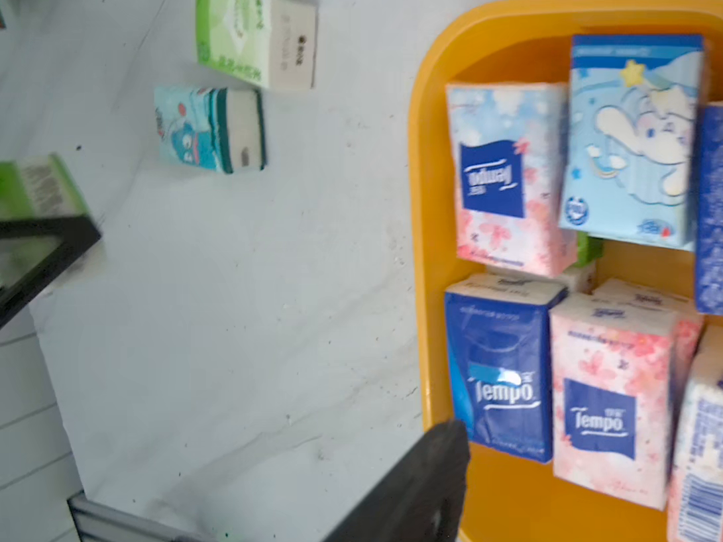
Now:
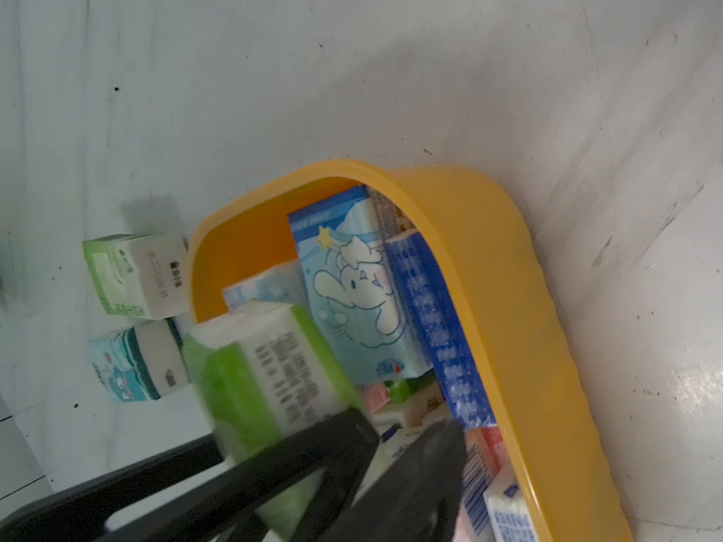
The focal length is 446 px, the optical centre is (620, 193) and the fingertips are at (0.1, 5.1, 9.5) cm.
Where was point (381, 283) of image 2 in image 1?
[685, 143]
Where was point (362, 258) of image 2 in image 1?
[676, 110]
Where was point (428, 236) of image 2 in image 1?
out of view
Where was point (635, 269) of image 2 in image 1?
out of view
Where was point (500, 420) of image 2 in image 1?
out of view
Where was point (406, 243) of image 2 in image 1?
out of view
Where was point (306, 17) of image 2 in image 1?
out of view
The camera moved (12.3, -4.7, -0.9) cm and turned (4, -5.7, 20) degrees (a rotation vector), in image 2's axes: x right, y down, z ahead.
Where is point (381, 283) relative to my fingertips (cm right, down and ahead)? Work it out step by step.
Same point in image 1: (685, 143)
Lens distortion: small
With the camera's turn undone = (685, 143) rotated by (-4, 5.7, -20) degrees = (714, 146)
Disparity in x = 714 − 381 = 333 px
Pixels from centre = 714 − 620 = 94 px
Depth = (focal length × move right − pixels from centre × move ahead) / disparity = (446 × 12.3 − 94 × (-0.9)) / 333 = (5485.8 − (-84.6)) / 333 = 5570.4 / 333 = 16.7 cm
Right of the camera ≈ -8.9 cm
Down from the camera ≈ 3.2 cm
From the fingertips = (right, down, depth) − fingertips = (-8.9, 3.2, 16.7) − (0.1, 5.1, 9.5) = (-9.0, -1.9, 7.2) cm
Between the fingers? no
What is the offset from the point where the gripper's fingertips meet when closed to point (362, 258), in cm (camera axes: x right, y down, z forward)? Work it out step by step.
Same point in image 1: (676, 110)
Lens distortion: small
With the camera's turn undone = (676, 110) rotated by (-4, 5.7, -20) degrees = (693, 119)
Disparity in x = 693 − 362 = 331 px
Pixels from centre = 693 − 620 = 73 px
Depth = (focal length × move right − pixels from centre × move ahead) / disparity = (446 × 12.3 − 73 × (-0.9)) / 331 = (5485.8 − (-65.7)) / 331 = 5551.5 / 331 = 16.8 cm
Right of the camera = (x − centre x) × depth / focal length = (362 − 620) × 16.8 / 446 = -9.7 cm
Down from the camera = (y − centre y) × depth / focal length = (258 − 193) × 16.8 / 446 = 2.4 cm
From the fingertips = (right, down, depth) − fingertips = (-9.7, 2.4, 16.8) − (0.1, 5.1, 9.5) = (-9.8, -2.7, 7.3) cm
Between the fingers? no
